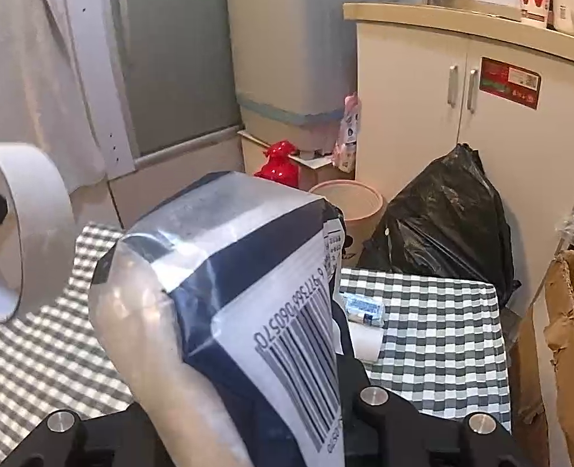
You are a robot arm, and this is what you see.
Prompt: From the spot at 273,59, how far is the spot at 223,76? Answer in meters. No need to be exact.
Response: approximately 0.34m

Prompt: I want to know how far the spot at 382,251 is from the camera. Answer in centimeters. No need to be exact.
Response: approximately 89cm

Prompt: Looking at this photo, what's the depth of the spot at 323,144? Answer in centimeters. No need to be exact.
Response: approximately 118cm

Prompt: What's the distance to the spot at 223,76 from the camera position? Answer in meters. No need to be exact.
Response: approximately 1.34m

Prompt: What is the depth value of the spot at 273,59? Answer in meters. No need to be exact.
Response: approximately 1.08m

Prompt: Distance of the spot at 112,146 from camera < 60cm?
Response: no

